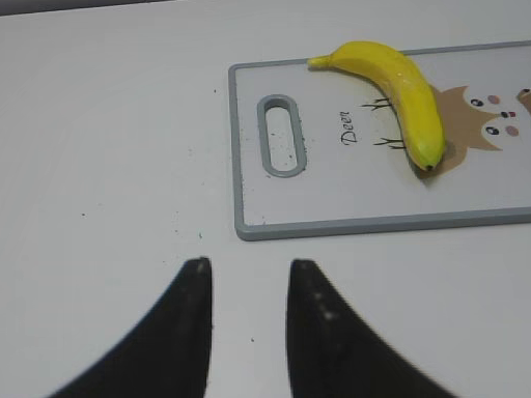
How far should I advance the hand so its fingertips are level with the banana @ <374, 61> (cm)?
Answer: 40.6 cm ahead.
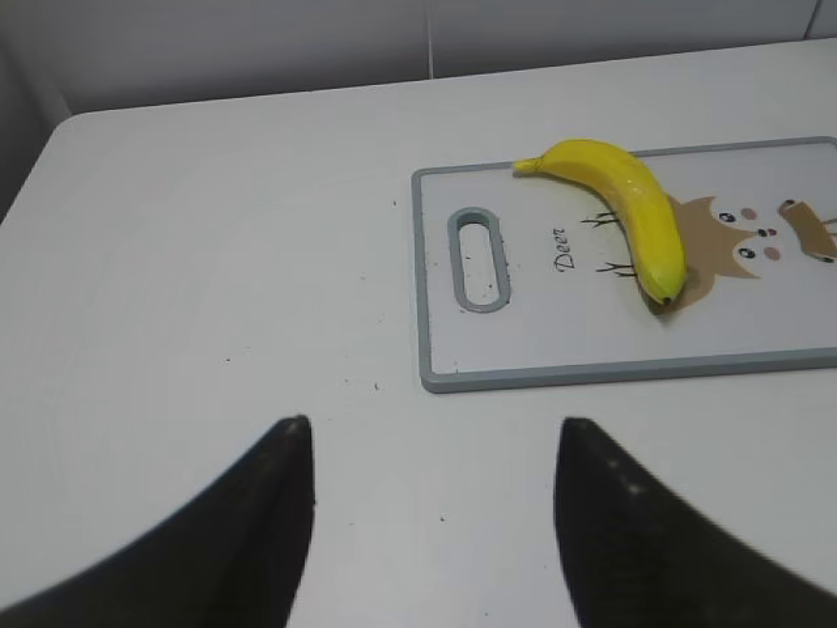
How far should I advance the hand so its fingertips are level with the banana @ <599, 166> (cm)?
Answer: 40.1 cm ahead.
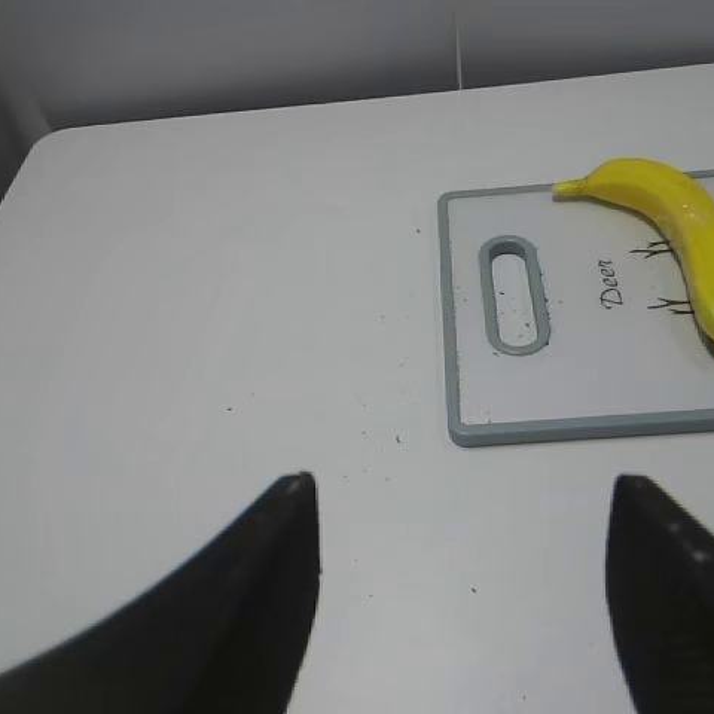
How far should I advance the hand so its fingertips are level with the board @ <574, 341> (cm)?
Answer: 32.0 cm ahead.
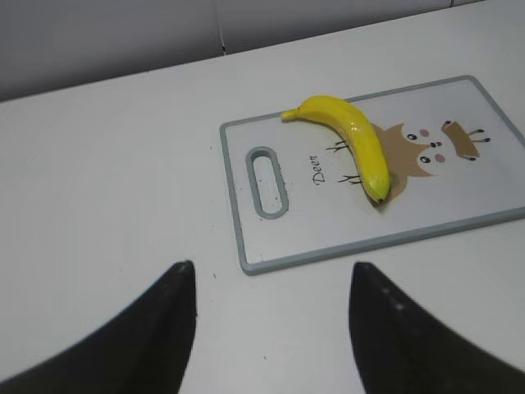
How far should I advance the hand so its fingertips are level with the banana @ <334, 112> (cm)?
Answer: 40.6 cm ahead.
